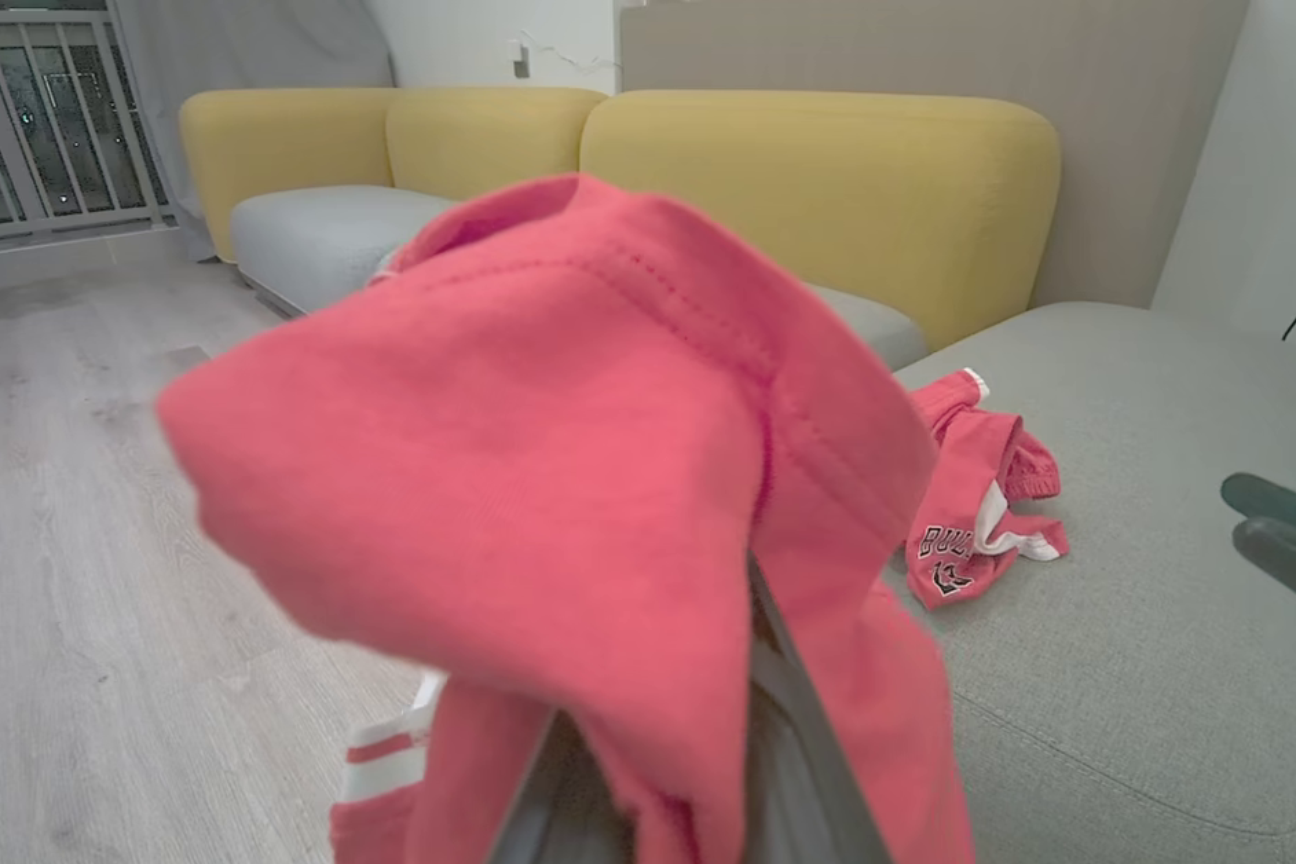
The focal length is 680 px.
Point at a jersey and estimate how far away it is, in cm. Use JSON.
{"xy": [978, 489], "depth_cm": 47.8}
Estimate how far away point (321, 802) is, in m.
0.724
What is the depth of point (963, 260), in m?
1.199
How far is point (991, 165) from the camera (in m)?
1.147
